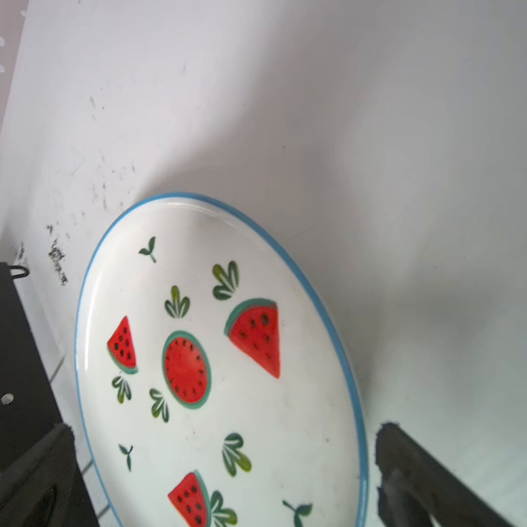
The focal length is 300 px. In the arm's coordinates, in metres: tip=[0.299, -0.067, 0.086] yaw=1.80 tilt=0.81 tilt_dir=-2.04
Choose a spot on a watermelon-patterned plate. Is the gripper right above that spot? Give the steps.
Watermelon-patterned plate: at (220, 400)
Where the gripper would land: (293, 390)
Offset right in the image ≈ -0.043 m
Offset up in the image ≈ -0.016 m
Image right, in the arm's axes = (cos(yaw), sin(yaw)) = (cos(1.80), sin(1.80)) = (-0.227, 0.974)
Image up, in the arm's axes = (-sin(yaw), cos(yaw)) = (-0.974, -0.227)
Move = offset right × image right + offset up × image up = -0.043 × (-0.227, 0.974) + (-0.016) × (-0.974, -0.227) = (0.025, -0.038) m
Target = tip + move = (0.299, -0.067) + (0.025, -0.038) = (0.324, -0.105) m
Length of the move = √(0.025² + (-0.038)²) = 0.045 m
Lined up (within 0.02 m)? 0.045 ≥ 0.02, so no
